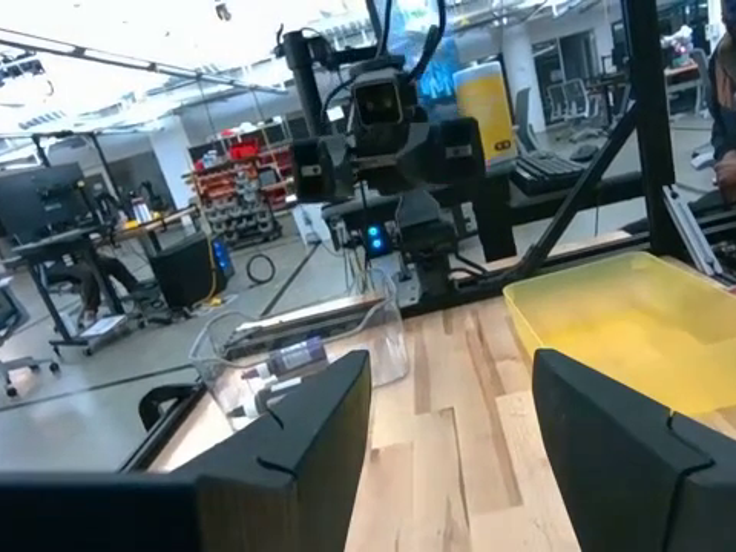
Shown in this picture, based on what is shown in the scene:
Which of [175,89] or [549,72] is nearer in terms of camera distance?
[549,72]

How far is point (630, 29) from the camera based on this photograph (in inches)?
24.94

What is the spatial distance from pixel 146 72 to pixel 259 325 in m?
4.679

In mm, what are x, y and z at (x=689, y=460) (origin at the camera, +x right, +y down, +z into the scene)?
(39, 23, 57)

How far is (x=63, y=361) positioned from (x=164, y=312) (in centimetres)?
88.2

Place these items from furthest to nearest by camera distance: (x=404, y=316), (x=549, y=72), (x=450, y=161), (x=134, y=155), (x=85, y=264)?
(x=134, y=155)
(x=85, y=264)
(x=549, y=72)
(x=404, y=316)
(x=450, y=161)

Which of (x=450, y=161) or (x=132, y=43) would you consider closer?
(x=450, y=161)

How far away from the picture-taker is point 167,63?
4627 mm

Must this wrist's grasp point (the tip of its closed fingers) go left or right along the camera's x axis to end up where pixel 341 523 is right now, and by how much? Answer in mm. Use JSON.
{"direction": "left", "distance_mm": 23}

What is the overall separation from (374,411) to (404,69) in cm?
36.8

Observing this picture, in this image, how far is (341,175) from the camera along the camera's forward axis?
1.543ft

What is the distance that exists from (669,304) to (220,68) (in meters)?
4.905

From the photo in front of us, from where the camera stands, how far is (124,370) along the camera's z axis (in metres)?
3.728

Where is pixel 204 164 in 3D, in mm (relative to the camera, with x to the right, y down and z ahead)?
(-1578, -1083, 4988)

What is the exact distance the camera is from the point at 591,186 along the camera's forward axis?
27.85 inches

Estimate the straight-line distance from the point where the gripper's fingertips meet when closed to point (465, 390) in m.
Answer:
0.450

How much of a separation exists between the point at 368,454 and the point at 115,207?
505.8cm

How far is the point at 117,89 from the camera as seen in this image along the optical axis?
4768mm

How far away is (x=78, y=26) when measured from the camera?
437.1 cm

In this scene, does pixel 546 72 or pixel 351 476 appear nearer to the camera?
pixel 351 476

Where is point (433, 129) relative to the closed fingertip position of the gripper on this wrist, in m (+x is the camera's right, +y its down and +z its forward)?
(0.041, -0.155, 0.346)

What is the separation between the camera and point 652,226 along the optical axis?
721 millimetres

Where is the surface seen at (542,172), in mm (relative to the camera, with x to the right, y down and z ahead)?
(400, -237, 1110)

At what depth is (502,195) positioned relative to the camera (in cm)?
107.1

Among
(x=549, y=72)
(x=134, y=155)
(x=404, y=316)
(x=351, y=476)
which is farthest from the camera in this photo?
(x=134, y=155)

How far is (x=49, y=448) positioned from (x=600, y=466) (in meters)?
3.453

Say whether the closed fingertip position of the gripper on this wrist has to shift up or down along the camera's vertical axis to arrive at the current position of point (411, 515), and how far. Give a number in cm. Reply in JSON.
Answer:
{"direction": "down", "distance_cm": 17.2}
